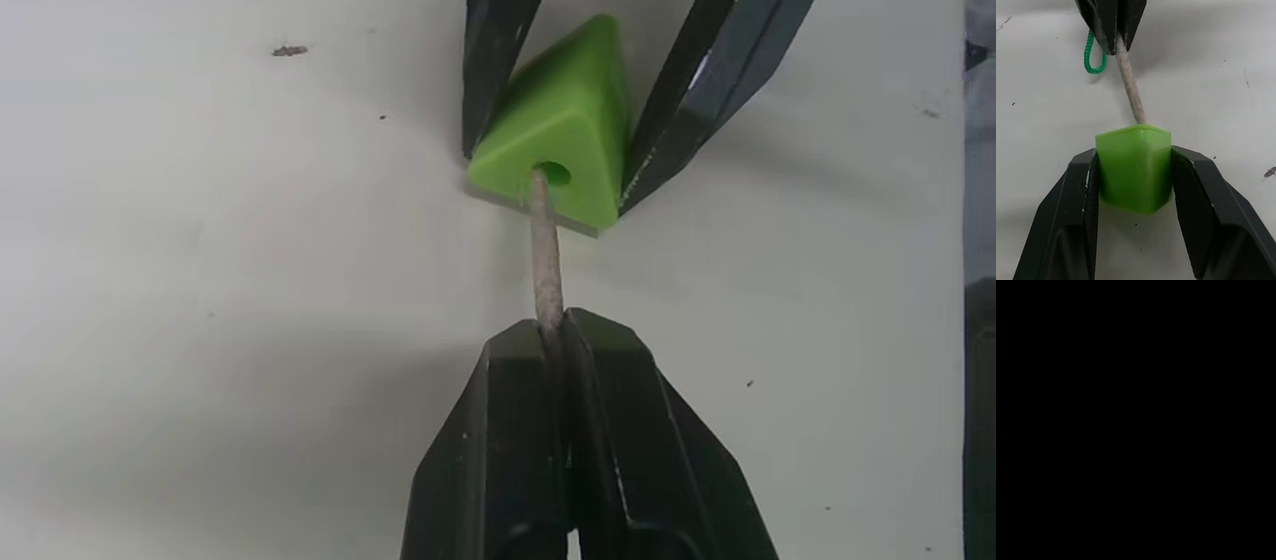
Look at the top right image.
1. Could a parallel gripper set to 1.1 cm close around the light green block at 1134,166? (Y/N)
N
2. Camera-to-light green block at 1134,166 range?
Approx. 8.1 cm
